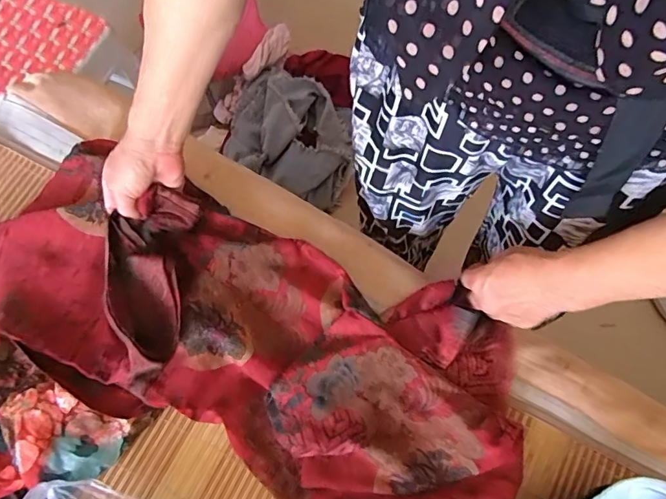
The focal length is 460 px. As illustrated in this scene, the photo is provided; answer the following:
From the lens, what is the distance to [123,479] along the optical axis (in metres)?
0.423

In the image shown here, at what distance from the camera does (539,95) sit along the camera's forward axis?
28.9 cm

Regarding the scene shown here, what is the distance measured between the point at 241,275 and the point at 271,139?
634 mm

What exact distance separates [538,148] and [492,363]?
238 millimetres

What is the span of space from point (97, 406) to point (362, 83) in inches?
15.48

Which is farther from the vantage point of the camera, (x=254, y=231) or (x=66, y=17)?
(x=66, y=17)

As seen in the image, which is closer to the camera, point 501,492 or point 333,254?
point 501,492

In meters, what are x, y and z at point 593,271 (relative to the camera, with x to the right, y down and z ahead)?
(0.190, 0.018, 0.346)

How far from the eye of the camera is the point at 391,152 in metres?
0.465

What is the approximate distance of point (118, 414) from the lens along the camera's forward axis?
0.424 m

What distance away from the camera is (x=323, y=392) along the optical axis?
44.5cm

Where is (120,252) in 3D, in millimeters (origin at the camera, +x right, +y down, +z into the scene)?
(-210, 4, 449)

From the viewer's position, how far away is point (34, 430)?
0.399 metres

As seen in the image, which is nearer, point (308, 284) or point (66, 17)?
point (308, 284)

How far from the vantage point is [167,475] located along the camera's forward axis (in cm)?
43.1

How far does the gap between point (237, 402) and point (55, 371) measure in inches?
7.03

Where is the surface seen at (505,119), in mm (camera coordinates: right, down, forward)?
(116, -87, 328)

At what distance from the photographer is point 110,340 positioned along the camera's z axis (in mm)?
461

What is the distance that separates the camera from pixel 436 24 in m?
0.220

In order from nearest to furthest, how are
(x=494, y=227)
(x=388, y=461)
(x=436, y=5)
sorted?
(x=436, y=5), (x=388, y=461), (x=494, y=227)

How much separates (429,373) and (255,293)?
0.655 feet

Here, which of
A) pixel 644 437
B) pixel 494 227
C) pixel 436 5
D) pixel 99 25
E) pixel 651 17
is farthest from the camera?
pixel 99 25

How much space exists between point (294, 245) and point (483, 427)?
26.6 centimetres
